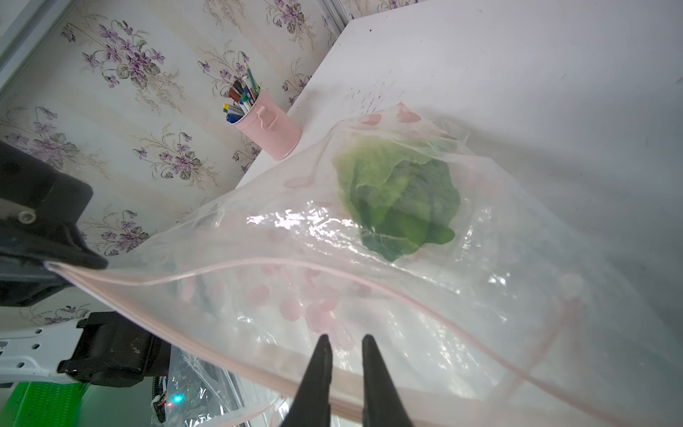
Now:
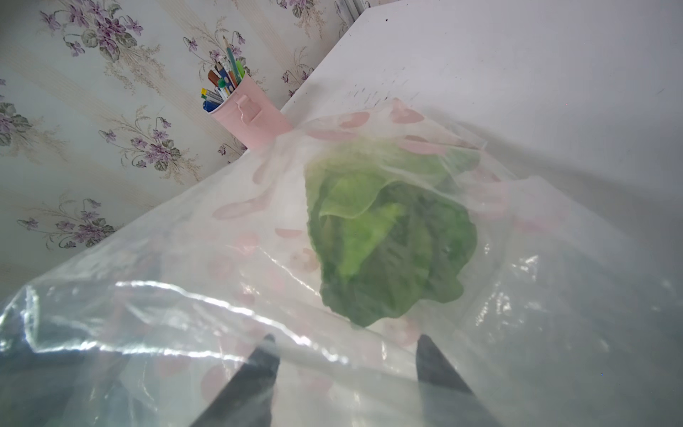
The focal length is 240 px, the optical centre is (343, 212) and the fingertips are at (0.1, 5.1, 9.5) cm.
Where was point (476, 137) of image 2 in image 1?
[461, 129]
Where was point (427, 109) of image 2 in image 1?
[421, 108]
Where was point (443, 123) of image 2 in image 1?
[434, 121]
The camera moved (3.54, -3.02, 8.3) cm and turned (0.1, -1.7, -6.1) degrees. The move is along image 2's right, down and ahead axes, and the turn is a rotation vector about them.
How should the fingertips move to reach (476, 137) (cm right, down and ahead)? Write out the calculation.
Same point in image 1: (461, 129)
Lens distortion: small
With the camera's turn undone = (461, 129) rotated by (-0.1, 1.7, 6.1) degrees = (478, 142)
Disparity in y = 142 - 137 = 5 px, too small to triangulate
Depth ≈ 22.9 cm
Right of the camera ≈ 12.7 cm
Down from the camera ≈ -6.7 cm
Offset = (right, down, depth) - fingertips = (12.7, -6.7, 22.9) - (0.1, 5.1, 9.5) = (12.6, -11.8, 13.4) cm
Between the fingers? no
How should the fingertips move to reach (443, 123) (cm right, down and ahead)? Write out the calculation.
Same point in image 1: (434, 121)
Lens distortion: small
With the camera's turn undone = (434, 121) rotated by (-0.1, 1.7, 6.1) degrees = (451, 131)
Disparity in x = 451 - 443 = 8 px, too small to triangulate
Depth ≈ 26.1 cm
Right of the camera ≈ 10.8 cm
Down from the camera ≈ -9.0 cm
Offset = (right, down, depth) - fingertips = (10.8, -9.0, 26.1) - (0.1, 5.1, 9.5) = (10.7, -14.1, 16.6) cm
Between the fingers? no
